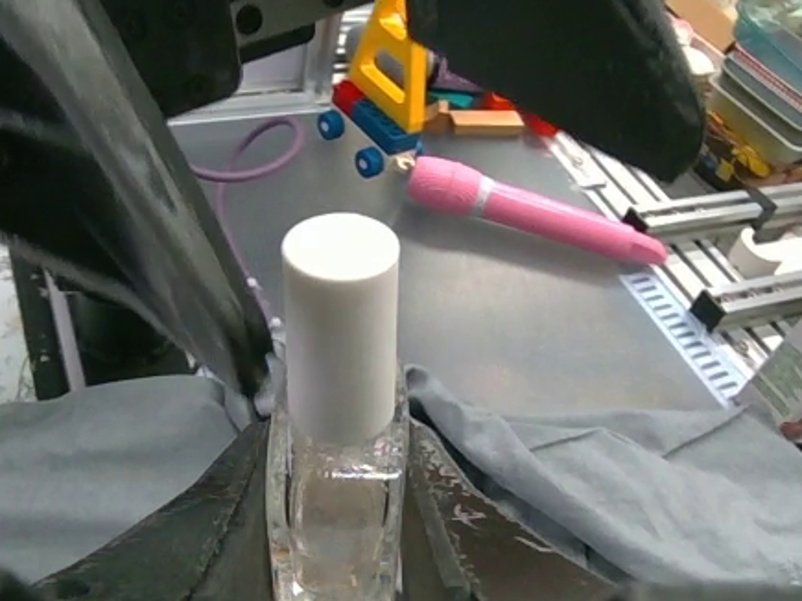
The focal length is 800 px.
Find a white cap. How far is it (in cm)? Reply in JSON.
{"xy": [342, 244], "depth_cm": 10.1}
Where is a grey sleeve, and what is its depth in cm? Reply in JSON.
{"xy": [4, 487], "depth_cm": 43.2}
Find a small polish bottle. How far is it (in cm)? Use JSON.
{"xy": [342, 417], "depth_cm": 11.0}
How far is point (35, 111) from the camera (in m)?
0.110
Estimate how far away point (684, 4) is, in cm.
269.6
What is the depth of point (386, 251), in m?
0.101
